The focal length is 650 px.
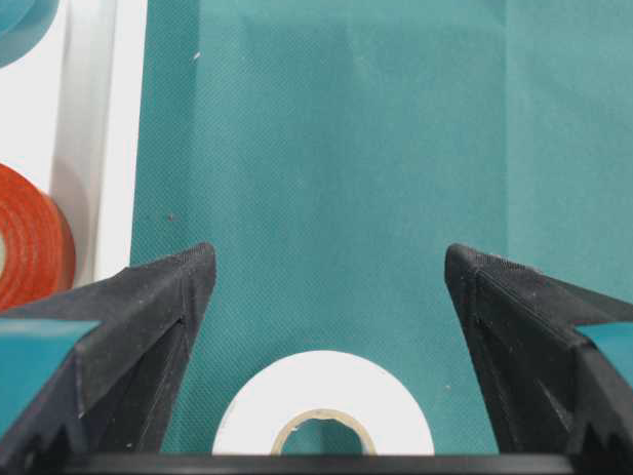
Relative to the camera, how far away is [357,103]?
0.266m

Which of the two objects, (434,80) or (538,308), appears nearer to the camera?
(538,308)

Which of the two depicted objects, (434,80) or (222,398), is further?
(434,80)

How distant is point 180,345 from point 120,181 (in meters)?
0.085

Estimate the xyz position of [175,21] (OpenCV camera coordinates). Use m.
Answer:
(-0.058, -0.089, 0.267)

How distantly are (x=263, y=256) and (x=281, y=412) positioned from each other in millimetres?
60

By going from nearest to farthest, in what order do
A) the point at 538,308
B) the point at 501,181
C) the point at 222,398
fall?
1. the point at 538,308
2. the point at 222,398
3. the point at 501,181

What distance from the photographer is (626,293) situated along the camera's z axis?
0.257 m

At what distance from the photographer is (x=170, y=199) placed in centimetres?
25.2

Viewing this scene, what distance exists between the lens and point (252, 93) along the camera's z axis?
264 millimetres

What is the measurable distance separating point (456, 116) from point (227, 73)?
95 millimetres

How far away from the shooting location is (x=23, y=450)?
3.45 inches

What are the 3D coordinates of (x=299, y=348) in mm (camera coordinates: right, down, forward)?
(-7, 41, 244)

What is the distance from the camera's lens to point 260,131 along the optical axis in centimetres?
26.0

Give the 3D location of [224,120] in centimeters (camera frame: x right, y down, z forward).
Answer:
(-3.7, -4.7, 26.0)

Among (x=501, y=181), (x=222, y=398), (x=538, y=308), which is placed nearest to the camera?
(x=538, y=308)

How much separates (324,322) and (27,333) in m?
0.156

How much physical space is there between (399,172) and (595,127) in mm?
85

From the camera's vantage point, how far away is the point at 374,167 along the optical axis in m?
0.261

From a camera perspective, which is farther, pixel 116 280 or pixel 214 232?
pixel 214 232

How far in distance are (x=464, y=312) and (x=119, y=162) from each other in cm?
12.1

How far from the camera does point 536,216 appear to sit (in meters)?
0.261

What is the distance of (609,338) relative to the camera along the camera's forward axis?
96mm
